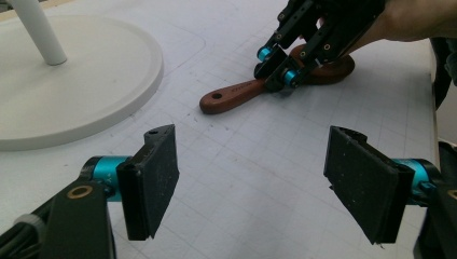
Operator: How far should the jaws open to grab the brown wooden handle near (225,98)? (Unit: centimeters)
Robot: 2.1 cm.
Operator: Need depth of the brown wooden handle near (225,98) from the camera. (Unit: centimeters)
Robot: 22.2 cm.
